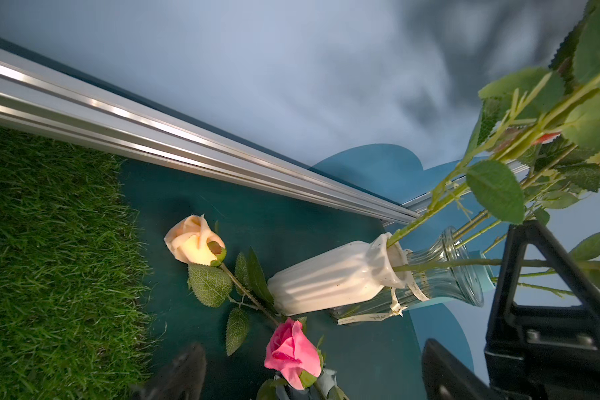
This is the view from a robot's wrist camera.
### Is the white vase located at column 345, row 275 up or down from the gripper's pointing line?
Down.

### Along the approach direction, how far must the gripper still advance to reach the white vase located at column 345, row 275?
109 millimetres.

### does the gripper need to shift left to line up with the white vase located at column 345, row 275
No.

